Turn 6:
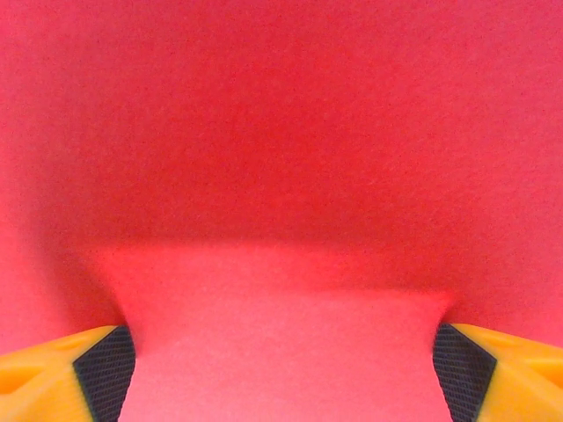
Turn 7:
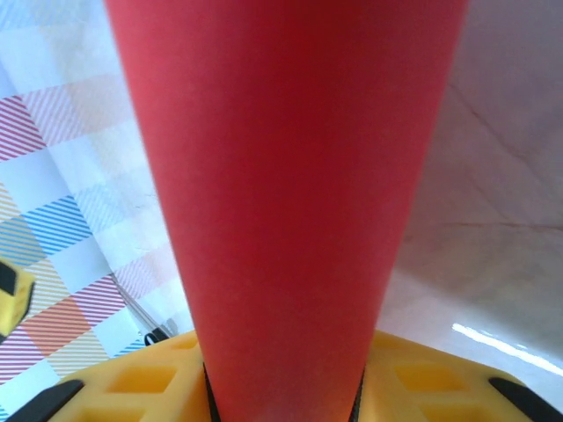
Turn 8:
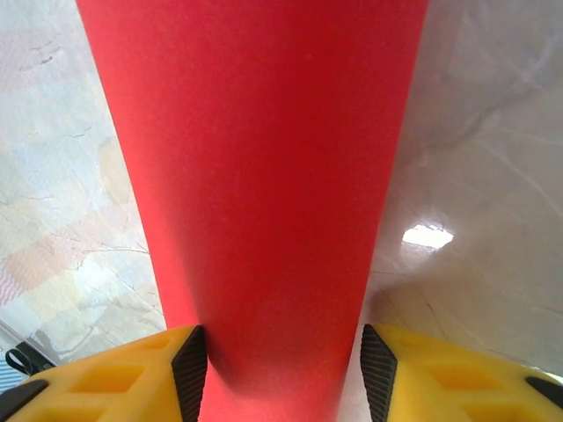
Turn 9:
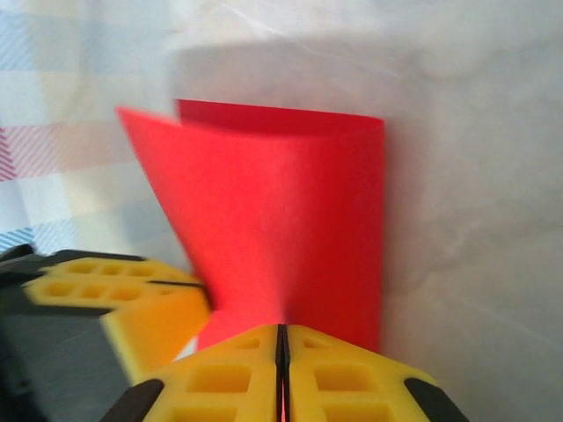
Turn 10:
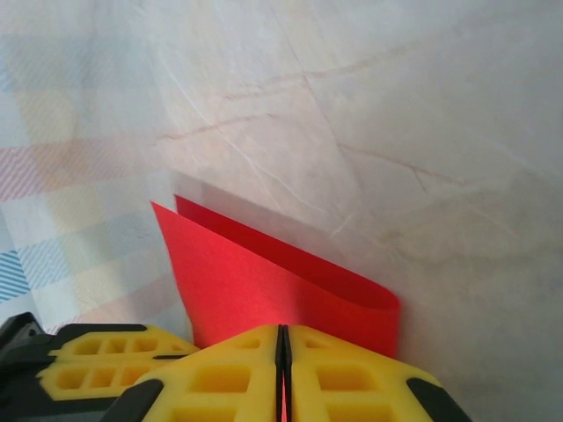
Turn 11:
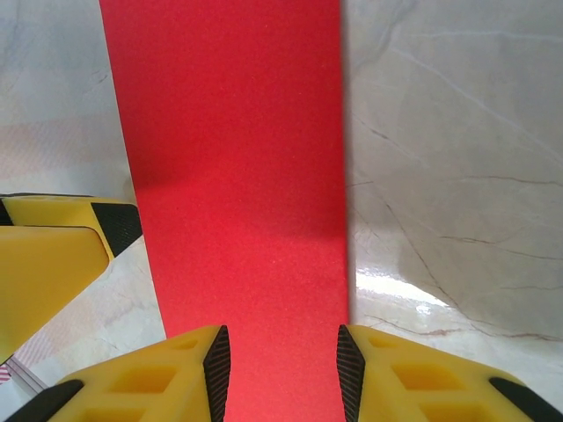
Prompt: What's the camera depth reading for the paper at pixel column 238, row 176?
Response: 4.9 inches.

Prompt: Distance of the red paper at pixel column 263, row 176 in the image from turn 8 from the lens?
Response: 2.7 inches.

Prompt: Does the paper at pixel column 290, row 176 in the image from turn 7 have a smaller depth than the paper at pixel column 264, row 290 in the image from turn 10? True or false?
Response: True.

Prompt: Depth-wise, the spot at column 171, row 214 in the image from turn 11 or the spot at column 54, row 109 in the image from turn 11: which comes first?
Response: The spot at column 171, row 214 in the image from turn 11.

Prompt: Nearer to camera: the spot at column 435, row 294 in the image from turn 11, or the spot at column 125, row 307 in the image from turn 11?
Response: The spot at column 435, row 294 in the image from turn 11.

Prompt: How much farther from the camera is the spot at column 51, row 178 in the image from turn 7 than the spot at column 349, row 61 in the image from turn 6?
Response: 20.4 inches.

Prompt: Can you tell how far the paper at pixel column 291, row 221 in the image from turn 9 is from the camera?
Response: 3.3 inches.

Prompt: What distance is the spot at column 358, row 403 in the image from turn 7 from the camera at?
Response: 2.9 inches.

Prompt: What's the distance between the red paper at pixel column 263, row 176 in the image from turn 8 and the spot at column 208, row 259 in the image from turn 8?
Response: 1.1 inches.

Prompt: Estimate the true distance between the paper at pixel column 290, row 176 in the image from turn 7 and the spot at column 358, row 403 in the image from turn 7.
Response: 2.3 inches.

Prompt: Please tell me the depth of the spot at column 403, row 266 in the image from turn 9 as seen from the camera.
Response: 3.0 inches.

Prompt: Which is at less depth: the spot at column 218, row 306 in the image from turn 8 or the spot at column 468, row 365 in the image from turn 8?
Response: The spot at column 468, row 365 in the image from turn 8.

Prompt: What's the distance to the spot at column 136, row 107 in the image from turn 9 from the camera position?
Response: 6.0 inches.

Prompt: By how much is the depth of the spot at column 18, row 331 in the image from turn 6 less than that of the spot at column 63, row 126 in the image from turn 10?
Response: 4.5 inches.

